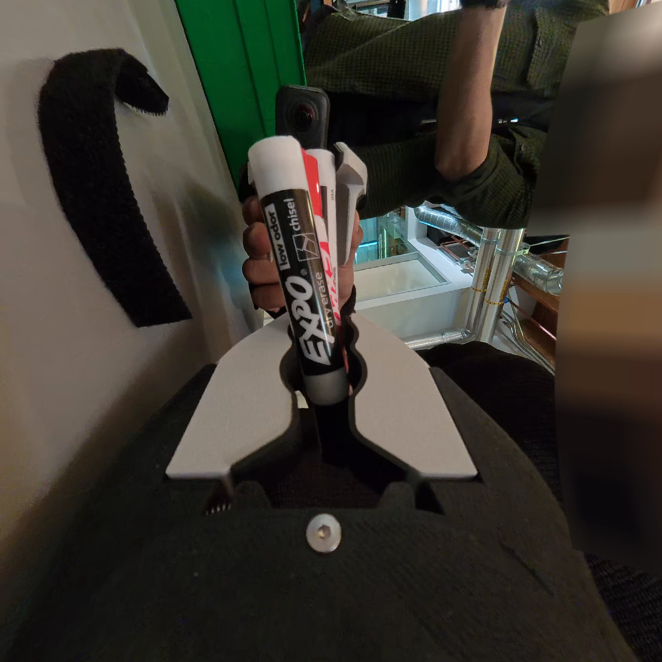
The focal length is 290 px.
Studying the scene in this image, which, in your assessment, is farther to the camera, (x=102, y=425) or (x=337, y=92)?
(x=337, y=92)

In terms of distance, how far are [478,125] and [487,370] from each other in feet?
0.875

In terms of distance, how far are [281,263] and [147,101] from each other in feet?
0.342

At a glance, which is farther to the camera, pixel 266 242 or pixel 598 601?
pixel 266 242

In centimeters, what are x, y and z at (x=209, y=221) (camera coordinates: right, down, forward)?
(-9.5, -8.6, 22.7)

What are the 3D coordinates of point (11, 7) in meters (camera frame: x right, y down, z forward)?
(-0.089, -0.091, 0.082)

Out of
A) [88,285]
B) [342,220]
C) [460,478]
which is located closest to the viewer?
[460,478]

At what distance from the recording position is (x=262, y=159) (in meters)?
0.096

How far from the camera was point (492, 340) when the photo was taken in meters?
3.425

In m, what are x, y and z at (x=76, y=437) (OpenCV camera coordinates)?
(-0.065, 0.027, 0.074)

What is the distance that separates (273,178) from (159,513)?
0.314 ft

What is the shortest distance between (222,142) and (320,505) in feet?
1.253

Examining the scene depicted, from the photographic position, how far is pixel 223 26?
0.867 feet

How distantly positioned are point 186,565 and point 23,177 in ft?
0.326

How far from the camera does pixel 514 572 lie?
0.148ft

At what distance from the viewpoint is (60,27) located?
0.100 m

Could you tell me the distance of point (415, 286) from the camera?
3.695m

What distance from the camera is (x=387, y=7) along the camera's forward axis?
233.2cm

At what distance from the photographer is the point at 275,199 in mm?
97

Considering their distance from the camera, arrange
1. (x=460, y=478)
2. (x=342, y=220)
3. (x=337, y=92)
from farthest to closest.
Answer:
(x=337, y=92) > (x=342, y=220) > (x=460, y=478)

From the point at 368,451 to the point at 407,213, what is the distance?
16.091ft

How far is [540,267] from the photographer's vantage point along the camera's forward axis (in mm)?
2509

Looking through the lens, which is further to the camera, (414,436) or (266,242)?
(266,242)
